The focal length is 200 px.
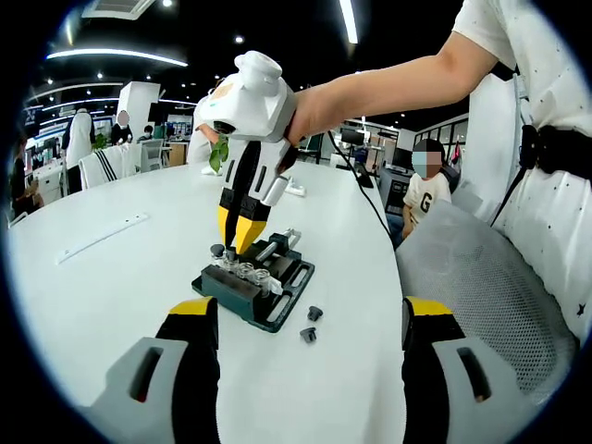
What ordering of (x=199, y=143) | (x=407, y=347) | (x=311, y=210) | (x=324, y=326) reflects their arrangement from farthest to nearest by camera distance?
(x=199, y=143) → (x=311, y=210) → (x=324, y=326) → (x=407, y=347)

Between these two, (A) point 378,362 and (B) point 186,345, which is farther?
(A) point 378,362

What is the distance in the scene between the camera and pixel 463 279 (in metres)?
0.21

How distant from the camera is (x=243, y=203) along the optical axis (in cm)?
19.9

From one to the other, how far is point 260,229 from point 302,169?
1170mm

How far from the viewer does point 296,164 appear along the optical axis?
1.53 metres

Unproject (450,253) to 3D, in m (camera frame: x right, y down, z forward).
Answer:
(0.249, 0.064, 0.264)

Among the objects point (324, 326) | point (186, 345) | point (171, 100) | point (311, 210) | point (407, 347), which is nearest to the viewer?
point (186, 345)

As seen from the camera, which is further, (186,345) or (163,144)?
(163,144)

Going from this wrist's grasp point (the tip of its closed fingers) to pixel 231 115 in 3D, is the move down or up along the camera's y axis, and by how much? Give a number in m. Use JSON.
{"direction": "up", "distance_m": 0.141}

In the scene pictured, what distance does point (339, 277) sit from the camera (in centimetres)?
31.5

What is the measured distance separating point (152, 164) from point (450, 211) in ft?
11.00

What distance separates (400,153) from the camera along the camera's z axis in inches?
124.96

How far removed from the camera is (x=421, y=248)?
1.135ft

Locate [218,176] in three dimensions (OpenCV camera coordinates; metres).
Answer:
(-0.427, -0.200, 0.885)

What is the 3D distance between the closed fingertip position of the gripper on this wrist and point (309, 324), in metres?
0.12

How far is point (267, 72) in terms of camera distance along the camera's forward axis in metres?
0.12

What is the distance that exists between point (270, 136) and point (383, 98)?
0.14 meters

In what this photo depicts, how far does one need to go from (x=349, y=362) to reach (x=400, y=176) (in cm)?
292.8

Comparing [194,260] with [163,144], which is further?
[163,144]

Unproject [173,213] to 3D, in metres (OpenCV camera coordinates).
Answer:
(-0.346, -0.009, 0.429)

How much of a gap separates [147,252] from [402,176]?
308.3 centimetres

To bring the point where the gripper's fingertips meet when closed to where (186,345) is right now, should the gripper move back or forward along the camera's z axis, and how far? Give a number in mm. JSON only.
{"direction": "back", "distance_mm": 64}

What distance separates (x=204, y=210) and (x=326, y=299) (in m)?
0.40

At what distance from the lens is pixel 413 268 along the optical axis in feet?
1.10

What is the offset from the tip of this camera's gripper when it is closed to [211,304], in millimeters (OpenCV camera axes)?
(-58, -7, -19)

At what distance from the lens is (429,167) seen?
3.170 ft
